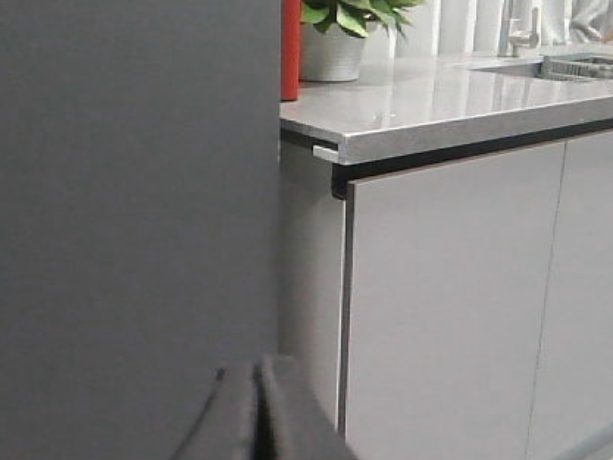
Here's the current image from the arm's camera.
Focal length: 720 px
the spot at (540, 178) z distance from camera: 127cm
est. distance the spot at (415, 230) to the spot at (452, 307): 18cm
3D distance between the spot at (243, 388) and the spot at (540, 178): 124cm
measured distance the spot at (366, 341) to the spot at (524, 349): 43cm
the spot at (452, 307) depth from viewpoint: 121cm
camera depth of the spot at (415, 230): 110cm
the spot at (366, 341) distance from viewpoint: 109cm
